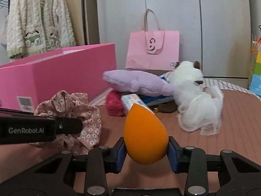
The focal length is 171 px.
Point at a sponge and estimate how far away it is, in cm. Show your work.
Pixel: (144, 135)
Edges: (123, 134), (168, 134)
Span in the image = 168 - 123 = 45 px
True span: about 3.2 cm
Depth = focal length * true span / span in the image = 171 * 3.2 / 45 = 12.2 cm
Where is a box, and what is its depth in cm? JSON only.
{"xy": [52, 76], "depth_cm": 20.8}
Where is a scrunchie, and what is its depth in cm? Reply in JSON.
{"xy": [91, 124], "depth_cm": 17.5}
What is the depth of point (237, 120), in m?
0.212
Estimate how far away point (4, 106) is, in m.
0.228
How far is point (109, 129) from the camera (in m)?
0.214
